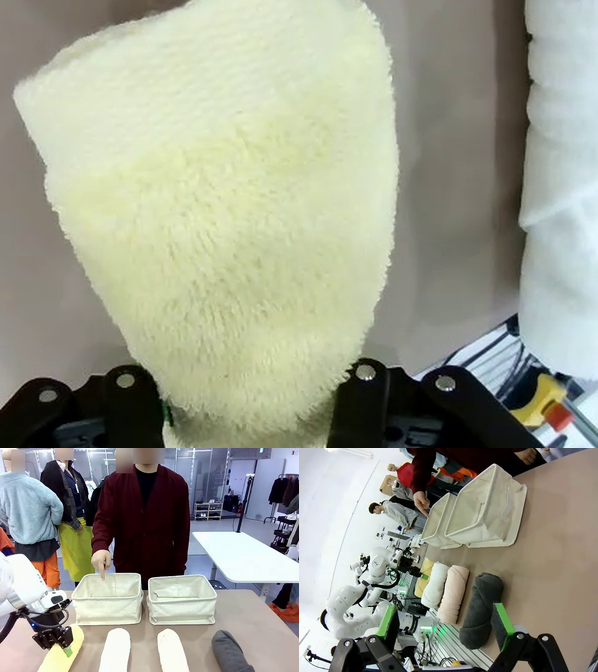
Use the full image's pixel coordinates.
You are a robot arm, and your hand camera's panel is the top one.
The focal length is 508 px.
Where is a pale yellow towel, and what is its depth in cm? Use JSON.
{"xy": [226, 237], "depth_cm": 9.3}
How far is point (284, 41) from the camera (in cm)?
8.5
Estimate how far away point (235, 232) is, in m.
0.09
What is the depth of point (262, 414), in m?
0.11
